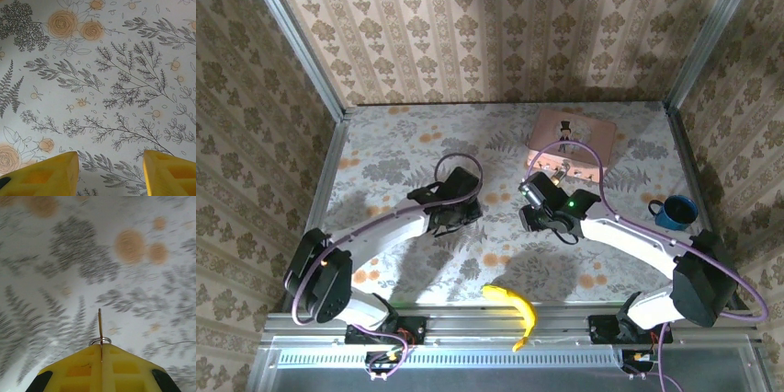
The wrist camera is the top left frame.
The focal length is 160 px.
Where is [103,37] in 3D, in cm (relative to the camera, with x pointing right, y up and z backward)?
(0.8, 8.0, -21.4)

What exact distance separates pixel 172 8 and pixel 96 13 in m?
0.10

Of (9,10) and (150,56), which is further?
(9,10)

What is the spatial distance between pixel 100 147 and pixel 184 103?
0.398 ft

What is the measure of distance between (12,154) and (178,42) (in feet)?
0.86

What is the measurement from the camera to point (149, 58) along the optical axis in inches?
8.12

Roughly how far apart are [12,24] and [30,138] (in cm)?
15.8

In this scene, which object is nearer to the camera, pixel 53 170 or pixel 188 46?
pixel 53 170

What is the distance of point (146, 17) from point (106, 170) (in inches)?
8.12

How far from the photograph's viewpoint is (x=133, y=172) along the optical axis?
0.20 metres

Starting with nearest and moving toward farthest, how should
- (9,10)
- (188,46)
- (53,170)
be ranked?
(53,170) → (188,46) → (9,10)

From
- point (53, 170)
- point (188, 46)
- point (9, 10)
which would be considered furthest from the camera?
point (9, 10)

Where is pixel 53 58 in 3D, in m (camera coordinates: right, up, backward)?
(-0.059, 0.053, -0.218)

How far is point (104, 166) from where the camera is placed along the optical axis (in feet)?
0.65

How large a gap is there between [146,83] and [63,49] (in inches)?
4.71

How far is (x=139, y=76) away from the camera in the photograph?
205 millimetres

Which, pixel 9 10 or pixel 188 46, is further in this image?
pixel 9 10

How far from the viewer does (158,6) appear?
211 millimetres

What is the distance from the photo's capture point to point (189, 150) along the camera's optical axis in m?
0.19

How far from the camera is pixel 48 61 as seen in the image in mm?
218

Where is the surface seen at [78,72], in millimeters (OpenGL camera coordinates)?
(-25, 33, -213)

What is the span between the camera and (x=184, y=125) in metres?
0.20

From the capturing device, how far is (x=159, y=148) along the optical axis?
7.69 inches
